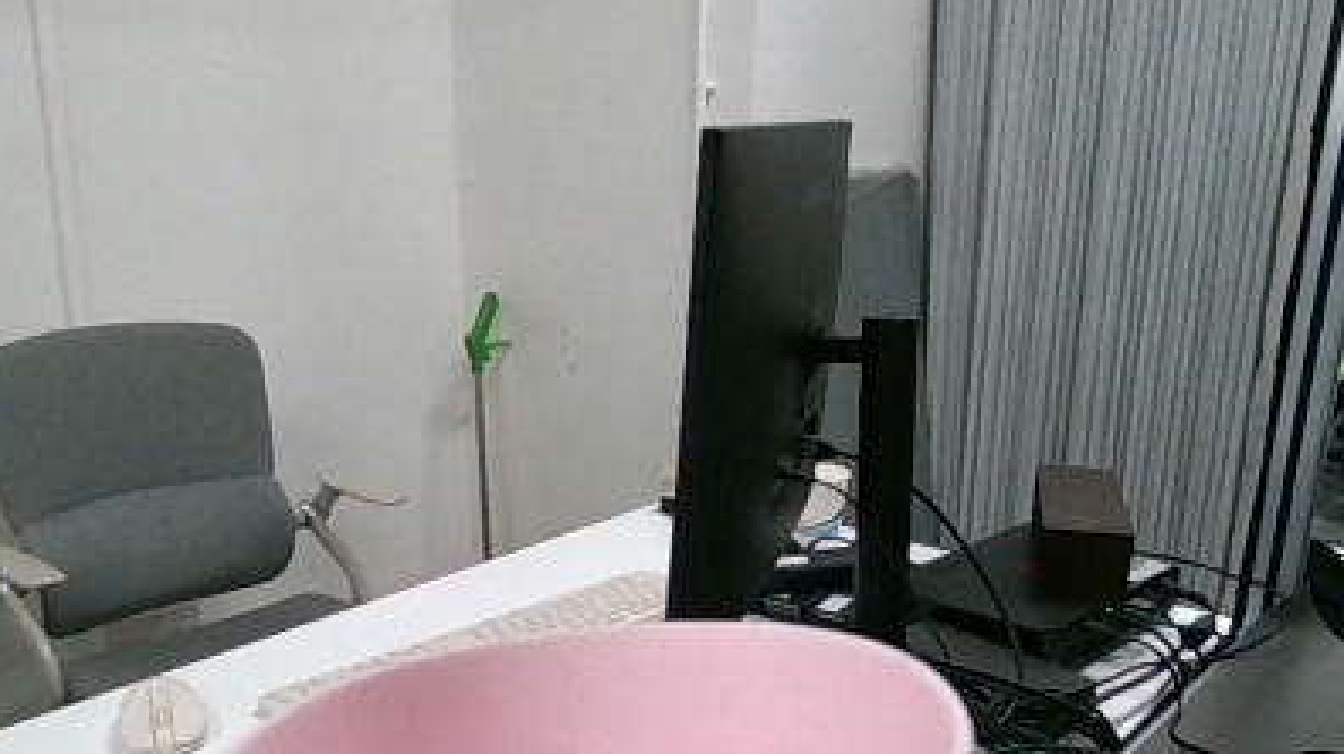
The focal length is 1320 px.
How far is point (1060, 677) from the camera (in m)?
1.088
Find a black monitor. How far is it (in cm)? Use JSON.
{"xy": [768, 181], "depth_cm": 79.0}
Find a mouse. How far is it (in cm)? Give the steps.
Pixel: (164, 718)
Edge pixels: (117, 718), (205, 718)
Span in pixels = 205 - 117 = 88 px
Physical span ≈ 6.7 cm
Depth = focal length × physical span / span in pixels = 1320 × 6.7 / 88 = 100.5 cm
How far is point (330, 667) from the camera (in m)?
1.150
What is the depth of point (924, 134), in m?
2.625
